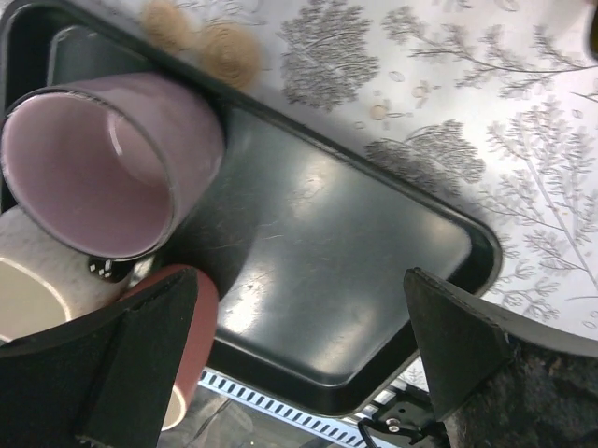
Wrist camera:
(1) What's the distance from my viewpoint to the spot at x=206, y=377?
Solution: 37.6 cm
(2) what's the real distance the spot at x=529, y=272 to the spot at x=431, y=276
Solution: 18.7 cm
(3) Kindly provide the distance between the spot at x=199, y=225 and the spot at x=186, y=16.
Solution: 14.2 cm
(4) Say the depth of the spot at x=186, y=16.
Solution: 21.1 cm
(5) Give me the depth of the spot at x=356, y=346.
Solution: 32.6 cm
